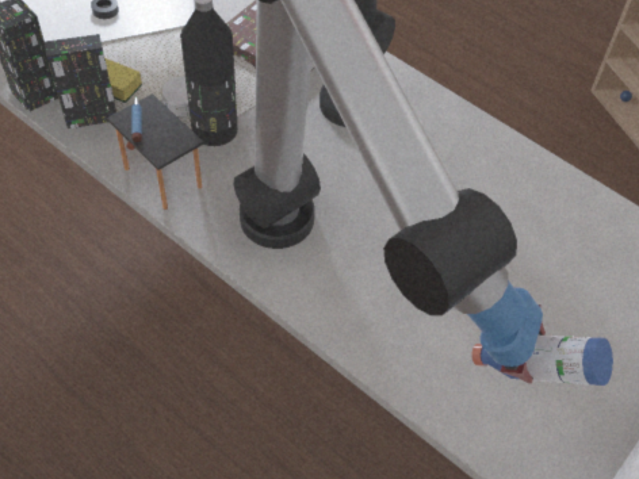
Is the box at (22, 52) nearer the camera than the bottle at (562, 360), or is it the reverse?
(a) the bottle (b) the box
(a)

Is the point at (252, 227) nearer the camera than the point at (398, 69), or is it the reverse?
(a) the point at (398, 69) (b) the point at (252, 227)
(b)

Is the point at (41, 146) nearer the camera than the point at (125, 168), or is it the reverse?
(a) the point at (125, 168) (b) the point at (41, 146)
(a)

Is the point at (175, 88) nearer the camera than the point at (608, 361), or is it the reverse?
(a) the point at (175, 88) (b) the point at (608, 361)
(b)

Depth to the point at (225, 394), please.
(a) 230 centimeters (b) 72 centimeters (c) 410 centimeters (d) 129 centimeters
(a)

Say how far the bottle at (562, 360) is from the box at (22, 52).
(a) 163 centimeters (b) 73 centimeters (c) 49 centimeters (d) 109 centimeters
(d)

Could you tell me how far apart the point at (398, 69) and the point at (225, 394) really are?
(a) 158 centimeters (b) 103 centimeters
(b)

